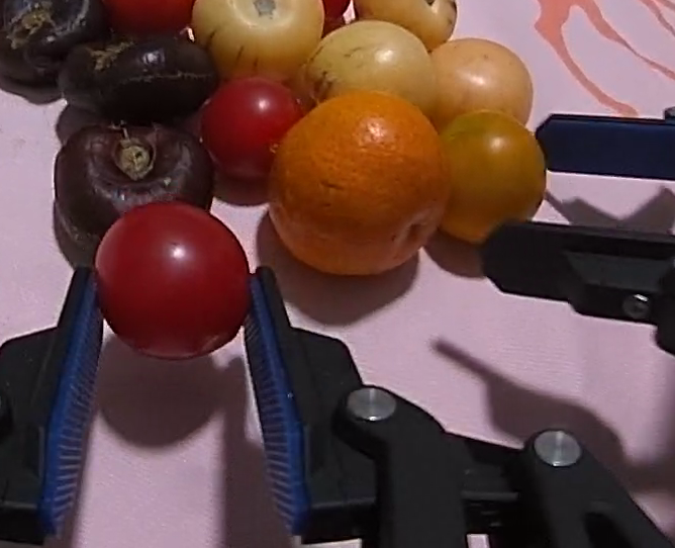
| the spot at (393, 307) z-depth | 7 inches |
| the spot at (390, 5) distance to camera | 8 inches |
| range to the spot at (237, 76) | 7 inches |
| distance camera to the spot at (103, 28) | 7 inches |
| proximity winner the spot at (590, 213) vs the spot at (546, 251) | the spot at (546, 251) |
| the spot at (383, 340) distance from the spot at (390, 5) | 5 inches |
